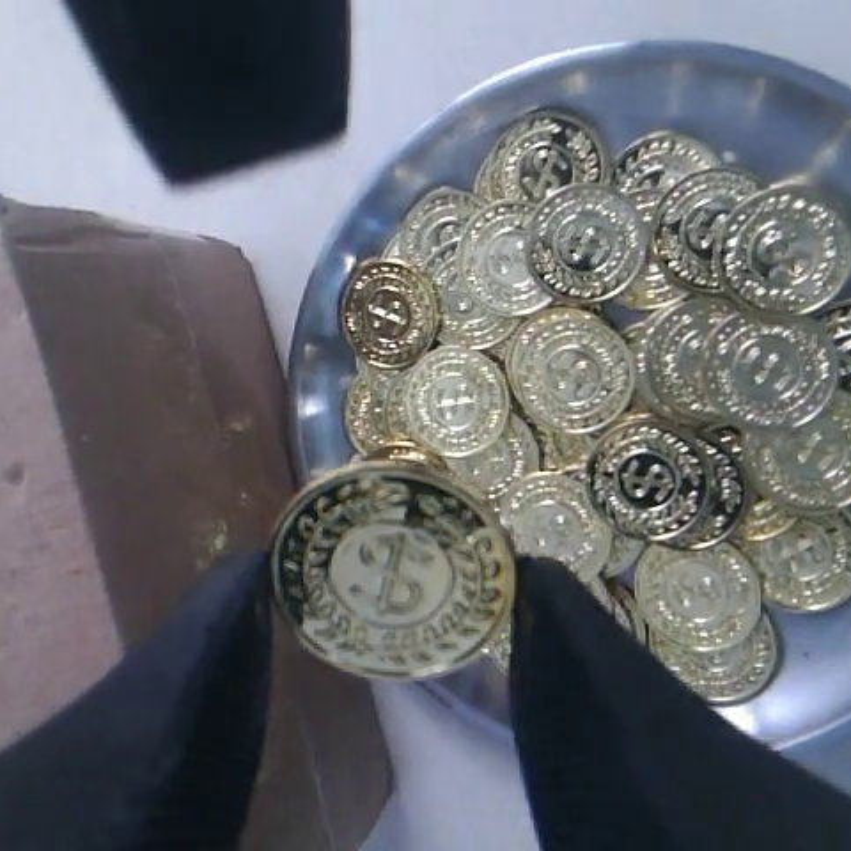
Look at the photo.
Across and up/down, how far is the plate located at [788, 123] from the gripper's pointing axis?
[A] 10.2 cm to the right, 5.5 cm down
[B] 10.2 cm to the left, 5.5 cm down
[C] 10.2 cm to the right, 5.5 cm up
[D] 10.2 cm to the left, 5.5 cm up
[C]
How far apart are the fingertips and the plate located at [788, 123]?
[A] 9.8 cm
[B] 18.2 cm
[B]
